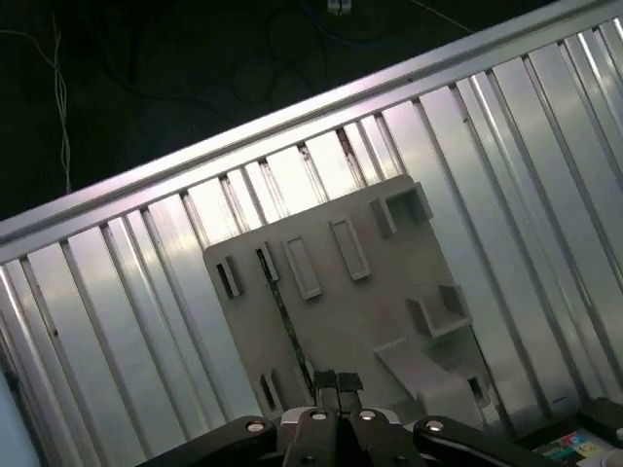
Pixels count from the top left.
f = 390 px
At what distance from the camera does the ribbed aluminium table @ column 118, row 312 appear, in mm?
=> 354
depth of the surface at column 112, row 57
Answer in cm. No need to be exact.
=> 116
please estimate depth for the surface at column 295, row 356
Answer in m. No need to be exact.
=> 0.35
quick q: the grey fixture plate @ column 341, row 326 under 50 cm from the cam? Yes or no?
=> Yes.
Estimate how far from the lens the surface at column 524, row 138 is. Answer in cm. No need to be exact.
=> 37
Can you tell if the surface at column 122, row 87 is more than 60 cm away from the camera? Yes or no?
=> Yes.
